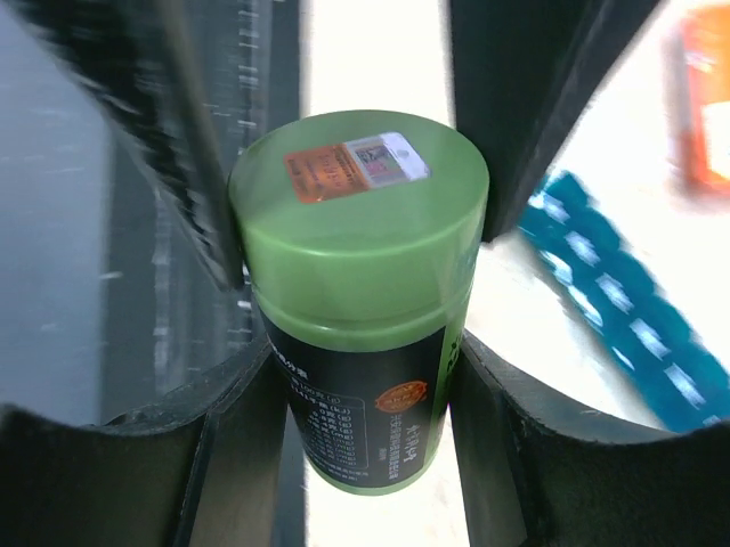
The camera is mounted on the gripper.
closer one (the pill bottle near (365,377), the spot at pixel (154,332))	the pill bottle near (365,377)
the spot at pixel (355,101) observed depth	29.9 cm
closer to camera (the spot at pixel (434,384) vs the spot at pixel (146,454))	the spot at pixel (146,454)
